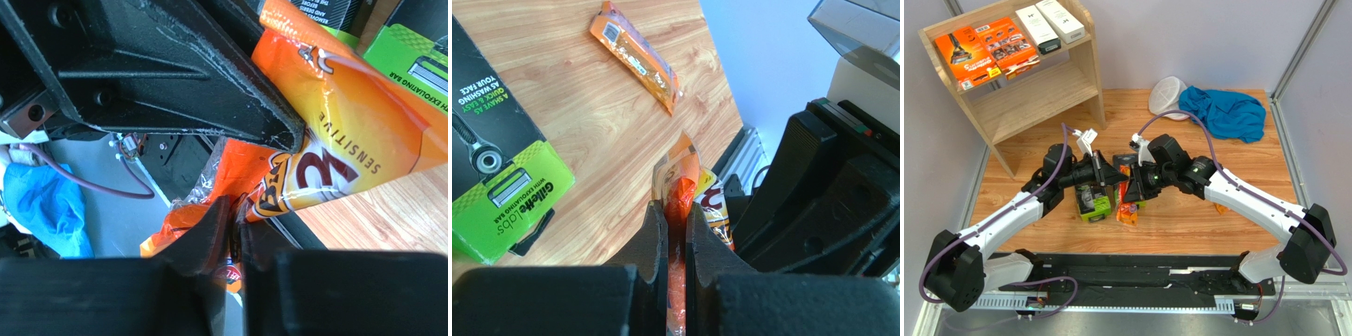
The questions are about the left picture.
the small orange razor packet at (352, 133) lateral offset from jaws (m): right by 0.03
